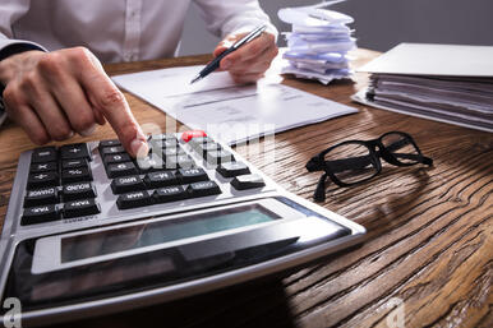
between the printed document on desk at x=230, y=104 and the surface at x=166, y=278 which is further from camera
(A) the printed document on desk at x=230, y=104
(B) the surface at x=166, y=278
A
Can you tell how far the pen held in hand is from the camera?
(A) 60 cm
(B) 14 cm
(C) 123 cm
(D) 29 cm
A
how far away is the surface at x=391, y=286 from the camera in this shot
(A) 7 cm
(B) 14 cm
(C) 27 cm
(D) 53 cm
C
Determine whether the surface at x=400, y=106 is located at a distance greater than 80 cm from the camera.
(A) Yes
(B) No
B
